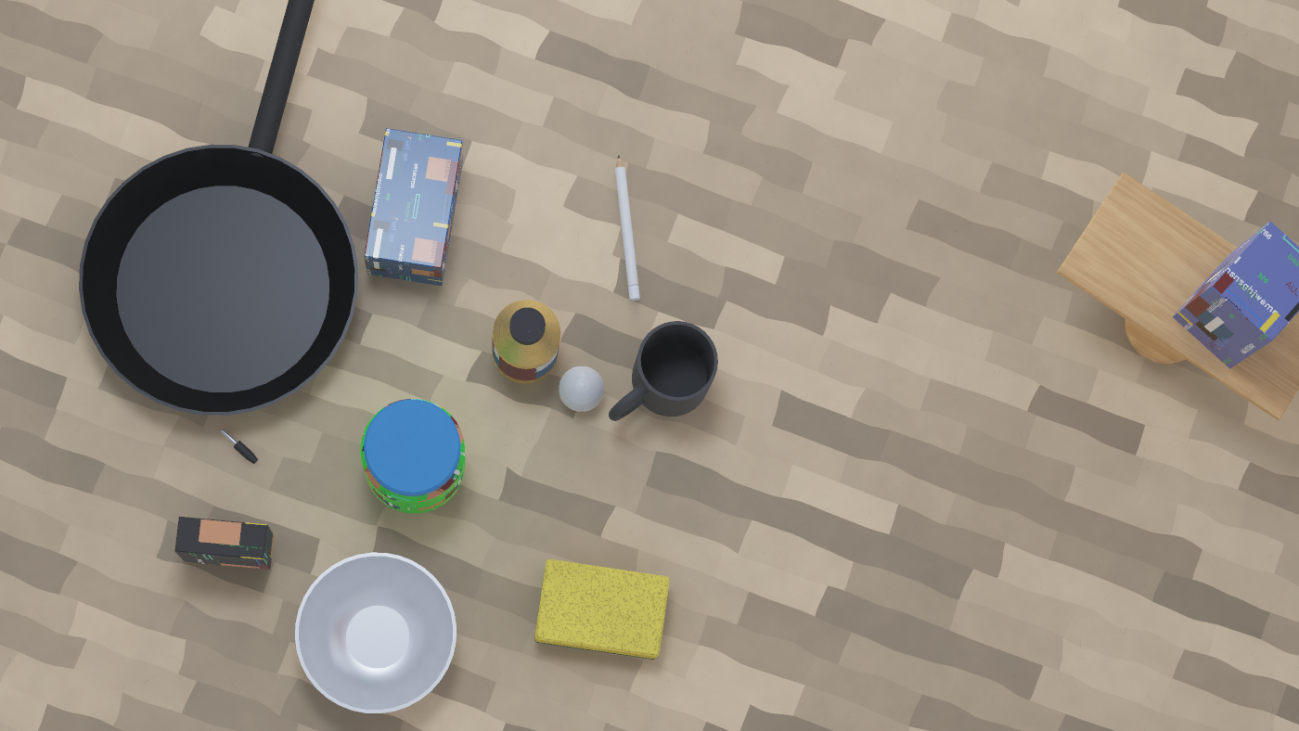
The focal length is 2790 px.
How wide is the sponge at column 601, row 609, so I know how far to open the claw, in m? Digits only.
0.07
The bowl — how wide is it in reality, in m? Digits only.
0.14
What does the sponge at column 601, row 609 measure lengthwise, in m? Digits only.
0.11
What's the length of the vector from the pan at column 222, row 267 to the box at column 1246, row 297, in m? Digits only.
0.88
